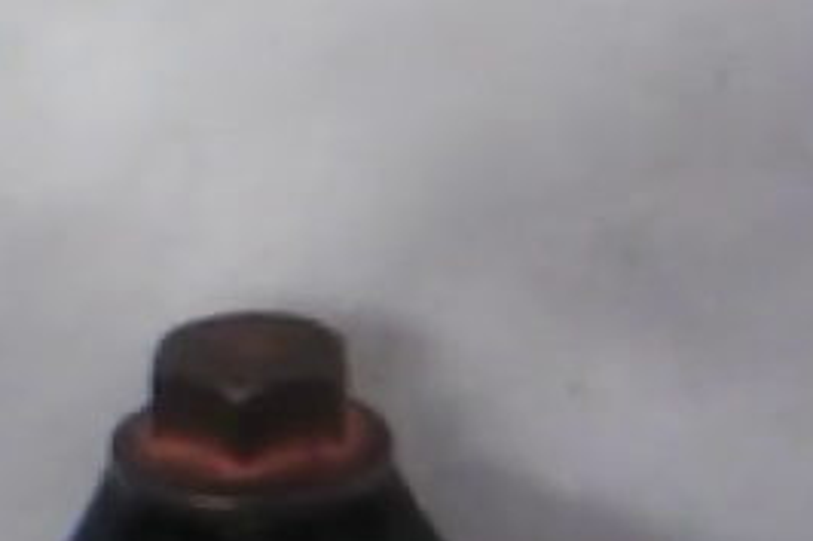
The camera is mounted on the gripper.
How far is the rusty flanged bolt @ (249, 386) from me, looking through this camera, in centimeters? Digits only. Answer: 9.8
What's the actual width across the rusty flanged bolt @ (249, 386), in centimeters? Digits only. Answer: 1.3
